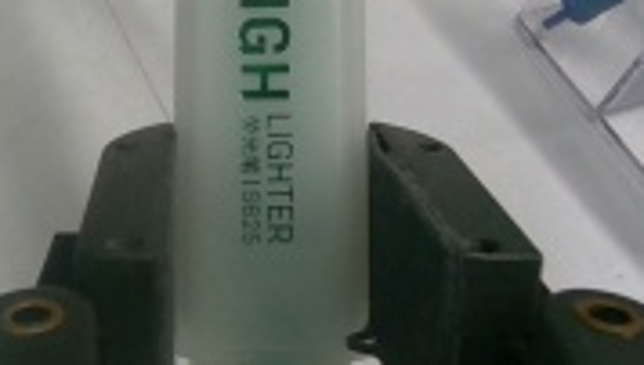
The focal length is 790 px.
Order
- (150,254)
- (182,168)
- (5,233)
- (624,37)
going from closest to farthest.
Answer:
1. (150,254)
2. (182,168)
3. (5,233)
4. (624,37)

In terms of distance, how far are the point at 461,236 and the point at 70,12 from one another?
7.18 inches

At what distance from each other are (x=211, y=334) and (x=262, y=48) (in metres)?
0.031

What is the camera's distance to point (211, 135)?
0.274ft

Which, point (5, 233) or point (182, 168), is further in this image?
point (5, 233)

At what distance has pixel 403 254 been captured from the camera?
81 millimetres

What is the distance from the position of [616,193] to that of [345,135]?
0.161 m

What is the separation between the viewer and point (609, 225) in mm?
222

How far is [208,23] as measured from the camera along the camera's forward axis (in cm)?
8.3

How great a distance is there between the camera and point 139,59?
8.65 inches

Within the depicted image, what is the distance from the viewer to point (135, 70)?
0.217 metres

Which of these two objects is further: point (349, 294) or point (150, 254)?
point (349, 294)

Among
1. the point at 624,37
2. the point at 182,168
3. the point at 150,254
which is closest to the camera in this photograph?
the point at 150,254

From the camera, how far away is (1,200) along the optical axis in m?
0.187

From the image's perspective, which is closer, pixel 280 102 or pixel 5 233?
pixel 280 102

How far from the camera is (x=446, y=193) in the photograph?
8.3cm

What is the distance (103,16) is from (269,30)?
0.518 feet

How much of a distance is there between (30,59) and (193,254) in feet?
0.492

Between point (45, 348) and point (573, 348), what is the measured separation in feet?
0.141

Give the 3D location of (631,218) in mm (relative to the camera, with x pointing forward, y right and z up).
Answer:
(225, 81, -9)

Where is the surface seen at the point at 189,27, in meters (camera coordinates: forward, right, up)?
(0.084, -0.015, 0.017)

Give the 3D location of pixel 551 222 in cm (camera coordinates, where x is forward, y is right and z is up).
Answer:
(21.9, 5.9, -1.0)

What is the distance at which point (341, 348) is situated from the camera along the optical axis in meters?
0.088
